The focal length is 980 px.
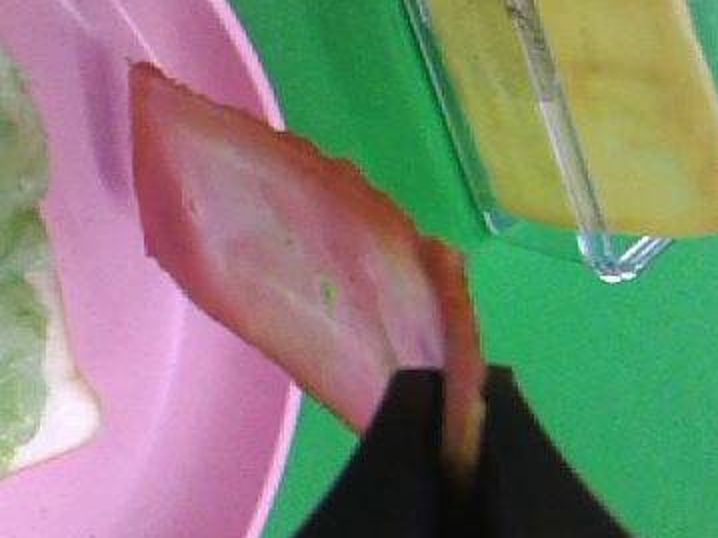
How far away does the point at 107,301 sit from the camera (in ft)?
0.71

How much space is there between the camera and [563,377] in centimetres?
32.5

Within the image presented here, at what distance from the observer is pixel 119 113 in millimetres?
213

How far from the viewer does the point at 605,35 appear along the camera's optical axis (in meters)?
0.22

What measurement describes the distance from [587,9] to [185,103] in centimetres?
9.4

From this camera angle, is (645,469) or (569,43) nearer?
(569,43)

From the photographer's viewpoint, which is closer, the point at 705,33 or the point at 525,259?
the point at 525,259

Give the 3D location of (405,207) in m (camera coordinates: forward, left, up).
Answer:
(0.276, -0.013, 0.017)

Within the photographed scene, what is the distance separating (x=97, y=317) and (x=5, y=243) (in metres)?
0.04

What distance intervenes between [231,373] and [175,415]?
15 mm

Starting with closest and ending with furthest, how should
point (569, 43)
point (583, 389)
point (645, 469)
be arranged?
point (569, 43) < point (583, 389) < point (645, 469)

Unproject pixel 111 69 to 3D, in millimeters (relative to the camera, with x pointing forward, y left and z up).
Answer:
(209, 52, 42)

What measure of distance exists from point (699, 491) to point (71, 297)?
26.5 cm

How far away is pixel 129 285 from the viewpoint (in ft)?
0.72

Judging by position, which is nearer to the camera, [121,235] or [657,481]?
[121,235]

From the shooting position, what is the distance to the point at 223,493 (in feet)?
0.72

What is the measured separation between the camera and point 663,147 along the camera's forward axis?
8.84 inches

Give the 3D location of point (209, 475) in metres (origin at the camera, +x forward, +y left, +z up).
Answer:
(0.223, 0.032, -0.044)

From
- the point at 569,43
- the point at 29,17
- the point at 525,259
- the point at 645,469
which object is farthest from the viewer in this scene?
the point at 645,469

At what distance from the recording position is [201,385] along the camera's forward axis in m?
0.23

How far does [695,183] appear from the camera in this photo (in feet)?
0.73

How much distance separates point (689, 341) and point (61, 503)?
0.24m
